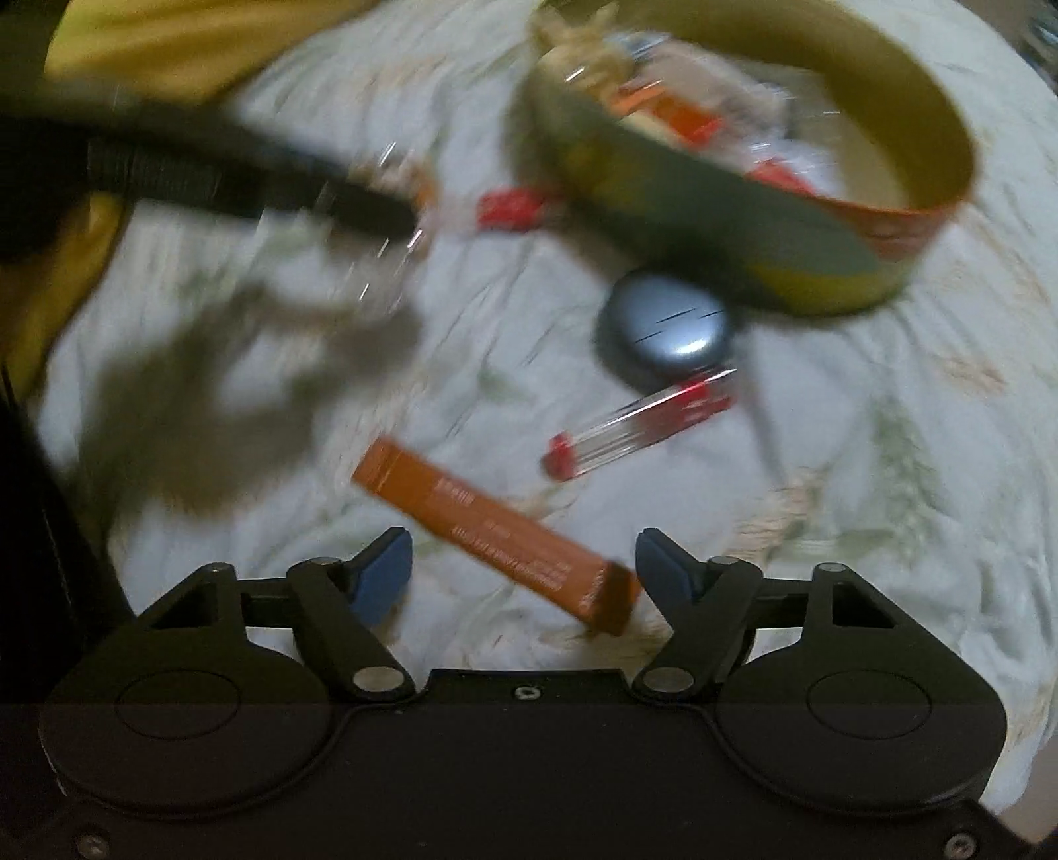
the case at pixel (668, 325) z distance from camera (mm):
166
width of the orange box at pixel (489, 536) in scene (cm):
2.1
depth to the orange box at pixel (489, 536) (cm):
15.8
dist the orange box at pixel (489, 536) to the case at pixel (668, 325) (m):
0.100
